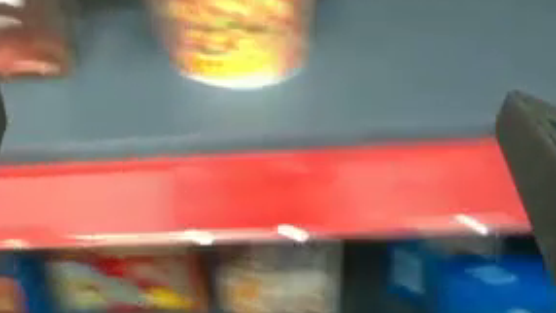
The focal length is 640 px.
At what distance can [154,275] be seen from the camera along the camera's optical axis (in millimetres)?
638

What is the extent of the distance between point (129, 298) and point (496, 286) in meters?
0.35

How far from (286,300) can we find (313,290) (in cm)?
2.7

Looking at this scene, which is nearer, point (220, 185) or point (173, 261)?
point (220, 185)

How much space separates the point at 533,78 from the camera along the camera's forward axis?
0.33m

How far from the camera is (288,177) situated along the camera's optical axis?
0.30 meters

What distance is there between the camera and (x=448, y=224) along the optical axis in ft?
1.03

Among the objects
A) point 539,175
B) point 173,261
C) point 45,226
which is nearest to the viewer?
point 539,175

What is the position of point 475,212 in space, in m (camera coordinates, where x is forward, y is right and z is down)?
(0.313, 0.091, 0.026)

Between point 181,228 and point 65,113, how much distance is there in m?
0.08

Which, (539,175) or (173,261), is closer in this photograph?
(539,175)

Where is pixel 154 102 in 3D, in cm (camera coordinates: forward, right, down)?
(31.7, -6.2, -2.7)

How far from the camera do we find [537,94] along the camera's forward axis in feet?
1.05

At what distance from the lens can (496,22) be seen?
14.31 inches

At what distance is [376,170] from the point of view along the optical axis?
0.980 ft

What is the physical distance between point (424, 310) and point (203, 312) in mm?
220

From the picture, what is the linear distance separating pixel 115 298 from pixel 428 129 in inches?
17.96

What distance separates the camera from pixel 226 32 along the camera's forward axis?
296mm

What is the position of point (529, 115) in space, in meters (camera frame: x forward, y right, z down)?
(0.120, 0.044, -0.007)

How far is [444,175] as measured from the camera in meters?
0.30

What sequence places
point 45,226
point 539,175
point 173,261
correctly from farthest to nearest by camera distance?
point 173,261 → point 45,226 → point 539,175

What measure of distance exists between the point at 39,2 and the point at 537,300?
1.508ft

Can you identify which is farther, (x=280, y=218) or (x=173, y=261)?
(x=173, y=261)
